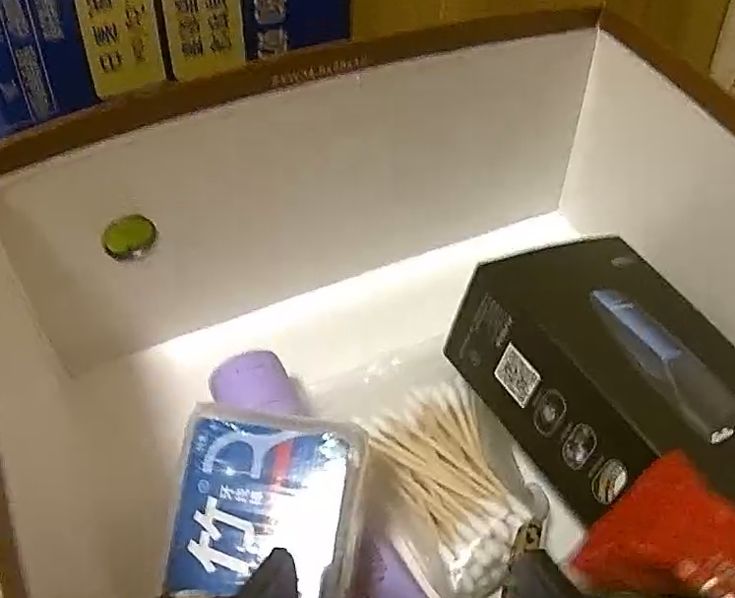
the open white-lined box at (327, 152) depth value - 26.8 centimeters.
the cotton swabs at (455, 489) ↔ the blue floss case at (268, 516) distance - 6.8 centimeters.
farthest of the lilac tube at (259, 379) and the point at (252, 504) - The lilac tube at (259, 379).
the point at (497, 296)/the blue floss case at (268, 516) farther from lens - The point at (497, 296).
